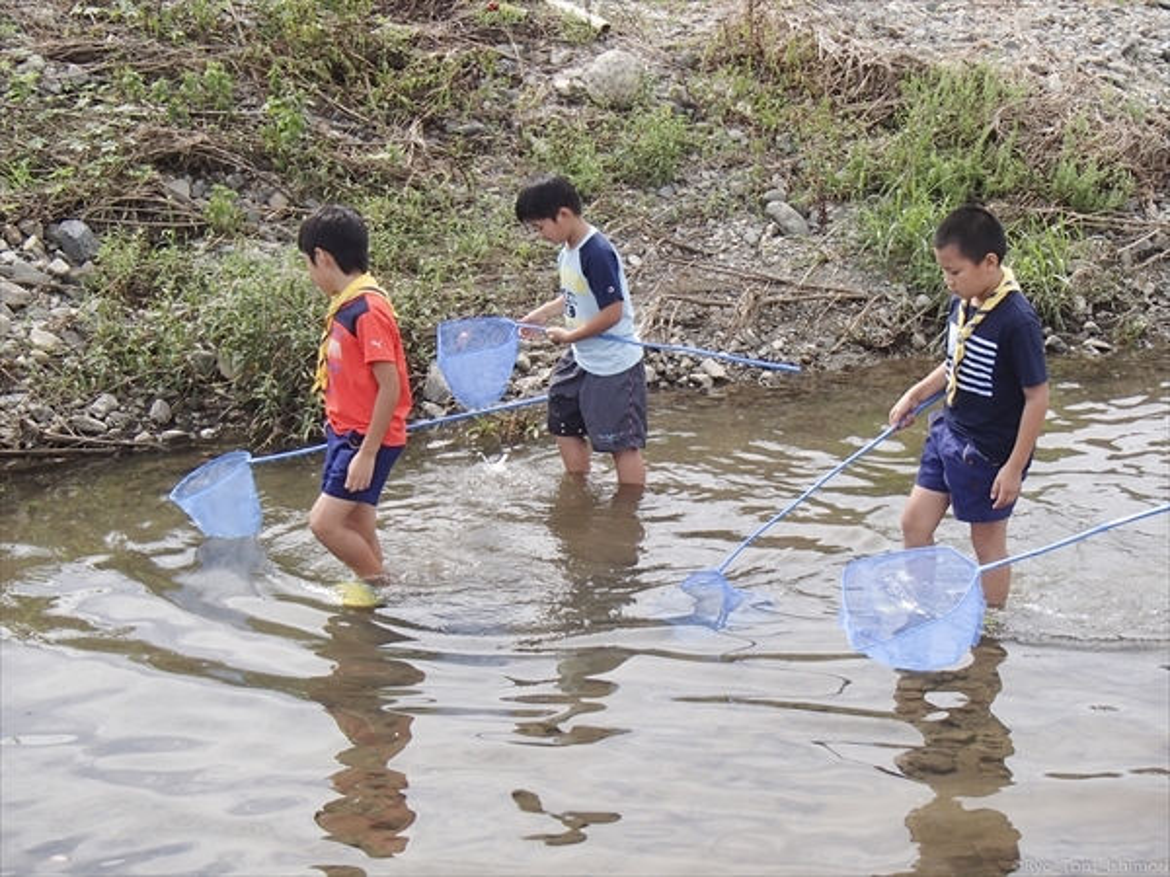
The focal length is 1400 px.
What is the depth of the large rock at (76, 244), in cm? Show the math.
Edges: (54, 223), (92, 259)
Real size ≈ 28.4 cm
Size in the image = √((92 - 54)² + (259 - 223)²) = 52 px
Depth = focal length · real size / size in the image = 1400 · 28.4 / 52 = 764.6 cm
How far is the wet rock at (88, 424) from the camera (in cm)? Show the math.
Edges: (70, 418), (106, 432)
Real size ≈ 18.4 cm
Size in the image = √((106 - 70)² + (432 - 418)²) = 39 px
Depth = focal length · real size / size in the image = 1400 · 18.4 / 39 = 660.5 cm
